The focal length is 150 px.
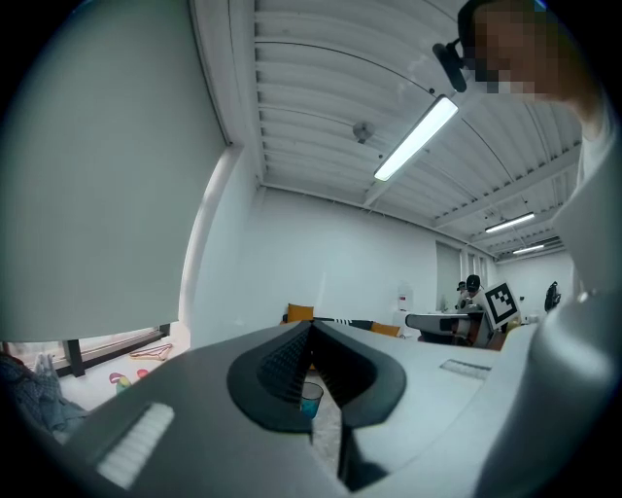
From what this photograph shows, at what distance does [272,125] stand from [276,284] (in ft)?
7.295

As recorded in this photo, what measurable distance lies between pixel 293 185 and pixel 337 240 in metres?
1.249

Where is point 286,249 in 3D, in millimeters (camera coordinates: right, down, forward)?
(-400, 15, 2363)

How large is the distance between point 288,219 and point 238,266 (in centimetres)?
113.3

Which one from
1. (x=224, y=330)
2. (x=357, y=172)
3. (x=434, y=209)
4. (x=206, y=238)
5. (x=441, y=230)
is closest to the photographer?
(x=206, y=238)

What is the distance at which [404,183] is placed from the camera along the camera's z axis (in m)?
2.083

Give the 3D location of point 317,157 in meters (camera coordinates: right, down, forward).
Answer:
(0.096, -1.344, 1.951)

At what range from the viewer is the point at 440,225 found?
2680 millimetres

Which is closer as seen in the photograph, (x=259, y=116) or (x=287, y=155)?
(x=259, y=116)

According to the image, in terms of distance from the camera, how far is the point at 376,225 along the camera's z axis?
109.44 inches

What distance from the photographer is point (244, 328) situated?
198.0 centimetres

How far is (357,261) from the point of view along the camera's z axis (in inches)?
100.00

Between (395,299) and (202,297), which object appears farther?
(395,299)

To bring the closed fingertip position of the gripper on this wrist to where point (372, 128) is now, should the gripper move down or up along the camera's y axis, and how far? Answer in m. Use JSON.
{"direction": "up", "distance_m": 1.145}

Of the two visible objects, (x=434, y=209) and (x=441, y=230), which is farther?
(x=441, y=230)

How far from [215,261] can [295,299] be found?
131.3 cm

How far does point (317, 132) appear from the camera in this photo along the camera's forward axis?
154.8 cm

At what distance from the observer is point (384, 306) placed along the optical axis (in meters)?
2.447

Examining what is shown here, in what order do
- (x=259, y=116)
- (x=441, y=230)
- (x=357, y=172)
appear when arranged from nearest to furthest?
(x=259, y=116)
(x=357, y=172)
(x=441, y=230)

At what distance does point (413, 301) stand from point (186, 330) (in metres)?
3.396

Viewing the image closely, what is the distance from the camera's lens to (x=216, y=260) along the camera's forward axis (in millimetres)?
1427

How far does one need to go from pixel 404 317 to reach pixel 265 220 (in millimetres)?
2949

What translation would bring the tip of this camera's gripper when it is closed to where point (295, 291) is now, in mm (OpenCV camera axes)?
(-242, 620, 2141)

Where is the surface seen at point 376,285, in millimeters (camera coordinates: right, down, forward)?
(1199, 675, 2506)

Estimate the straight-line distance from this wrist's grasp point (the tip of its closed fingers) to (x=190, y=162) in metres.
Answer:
1.527

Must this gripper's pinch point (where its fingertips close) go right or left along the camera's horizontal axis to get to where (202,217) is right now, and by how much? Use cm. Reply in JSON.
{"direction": "left", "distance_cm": 105.7}

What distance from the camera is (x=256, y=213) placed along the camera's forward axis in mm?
2390
